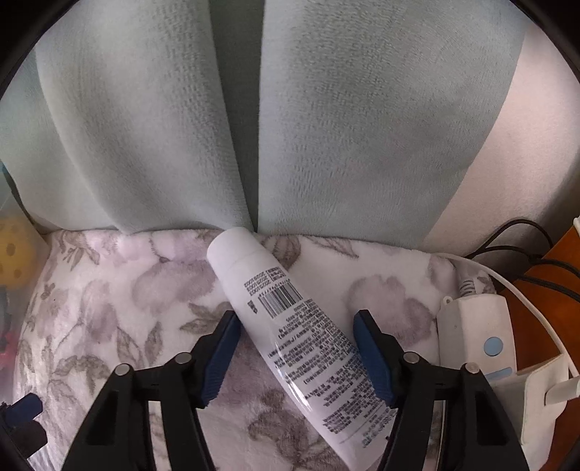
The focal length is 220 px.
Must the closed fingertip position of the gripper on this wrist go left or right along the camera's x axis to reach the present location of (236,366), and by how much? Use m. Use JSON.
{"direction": "left", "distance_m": 0.027}

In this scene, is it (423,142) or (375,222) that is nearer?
(423,142)

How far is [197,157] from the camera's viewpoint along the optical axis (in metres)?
0.088

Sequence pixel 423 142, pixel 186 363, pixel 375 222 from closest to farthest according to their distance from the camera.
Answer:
pixel 186 363, pixel 423 142, pixel 375 222

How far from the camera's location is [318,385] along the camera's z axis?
0.243 feet

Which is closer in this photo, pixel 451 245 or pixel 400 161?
pixel 400 161

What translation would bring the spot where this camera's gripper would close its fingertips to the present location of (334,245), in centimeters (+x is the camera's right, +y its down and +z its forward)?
(2.4, -4.0, 0.2)

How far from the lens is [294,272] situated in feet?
0.403

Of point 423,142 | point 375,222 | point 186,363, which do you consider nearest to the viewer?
point 186,363

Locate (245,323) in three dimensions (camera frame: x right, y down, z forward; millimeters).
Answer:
(-21, 32, 94)

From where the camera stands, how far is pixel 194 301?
11.2 centimetres

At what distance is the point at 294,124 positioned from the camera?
0.079 meters

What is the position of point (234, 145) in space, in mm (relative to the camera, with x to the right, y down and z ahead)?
(-25, -46, 86)

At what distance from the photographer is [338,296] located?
0.377ft

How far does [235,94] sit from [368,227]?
10.5cm

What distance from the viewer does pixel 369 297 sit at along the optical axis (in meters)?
0.113

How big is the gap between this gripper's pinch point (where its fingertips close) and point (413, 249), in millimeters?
89

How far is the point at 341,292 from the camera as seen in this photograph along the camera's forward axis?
0.380ft

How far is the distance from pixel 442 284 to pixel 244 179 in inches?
5.22

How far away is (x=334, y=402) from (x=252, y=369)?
0.132ft

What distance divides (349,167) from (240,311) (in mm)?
84

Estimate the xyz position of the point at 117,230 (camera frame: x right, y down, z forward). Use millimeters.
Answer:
(-133, -16, 129)

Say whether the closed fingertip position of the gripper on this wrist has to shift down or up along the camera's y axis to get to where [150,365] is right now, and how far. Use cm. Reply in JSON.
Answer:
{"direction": "down", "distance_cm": 2.4}

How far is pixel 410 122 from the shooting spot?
7.7 cm

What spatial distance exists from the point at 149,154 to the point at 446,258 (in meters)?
0.189

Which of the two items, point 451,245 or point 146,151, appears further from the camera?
point 451,245

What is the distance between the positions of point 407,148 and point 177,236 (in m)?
0.143
